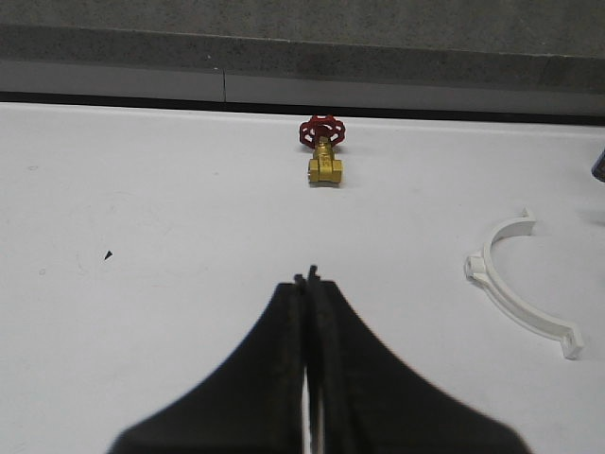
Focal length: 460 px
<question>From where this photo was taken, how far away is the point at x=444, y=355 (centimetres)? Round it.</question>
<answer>36 centimetres.</answer>
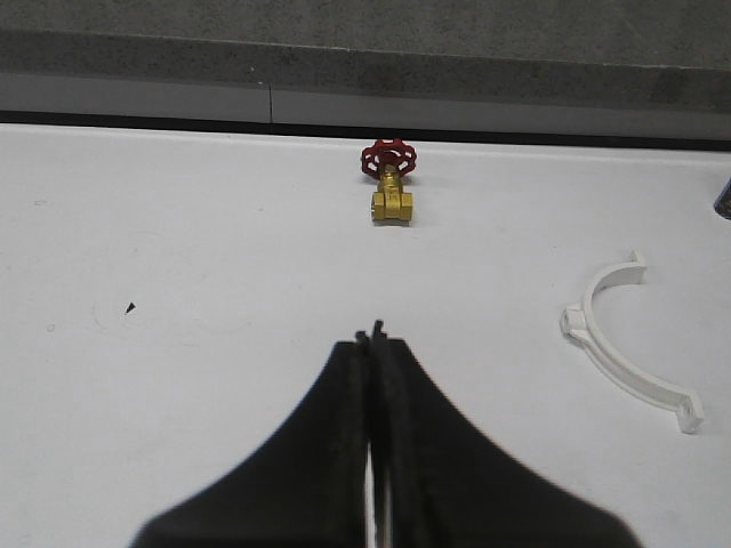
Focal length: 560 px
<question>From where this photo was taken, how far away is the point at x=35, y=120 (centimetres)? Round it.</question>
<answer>57 centimetres.</answer>
